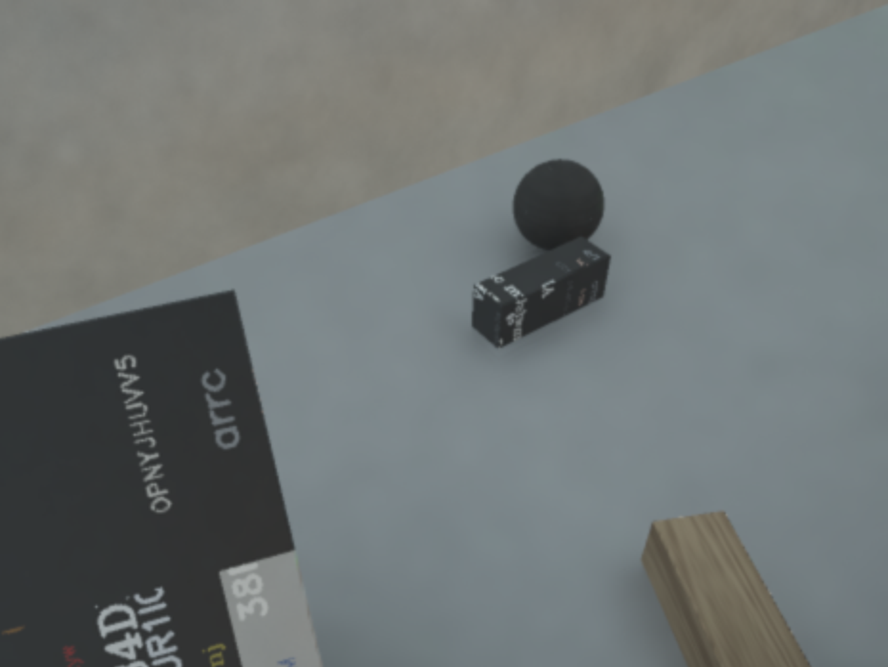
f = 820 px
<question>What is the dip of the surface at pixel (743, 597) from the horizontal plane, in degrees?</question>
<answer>0</answer>
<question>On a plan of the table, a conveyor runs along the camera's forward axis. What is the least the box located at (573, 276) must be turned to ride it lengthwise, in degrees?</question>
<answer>53</answer>
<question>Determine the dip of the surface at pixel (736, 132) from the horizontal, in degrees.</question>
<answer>0</answer>
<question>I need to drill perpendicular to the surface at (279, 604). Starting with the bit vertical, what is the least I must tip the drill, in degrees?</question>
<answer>51</answer>
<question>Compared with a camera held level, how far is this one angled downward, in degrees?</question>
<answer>41</answer>
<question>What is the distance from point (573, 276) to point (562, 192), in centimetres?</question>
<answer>4</answer>
